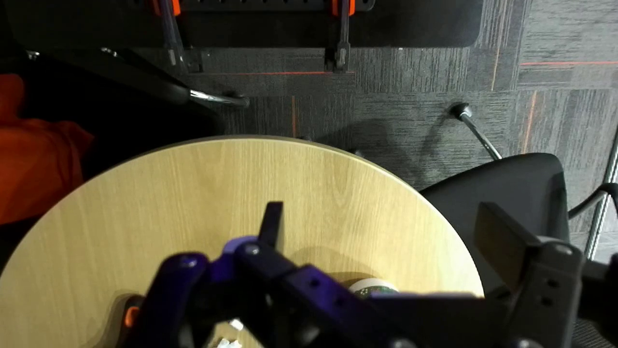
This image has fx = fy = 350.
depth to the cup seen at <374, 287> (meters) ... 0.59
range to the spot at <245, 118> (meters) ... 1.31
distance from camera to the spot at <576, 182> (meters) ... 1.52
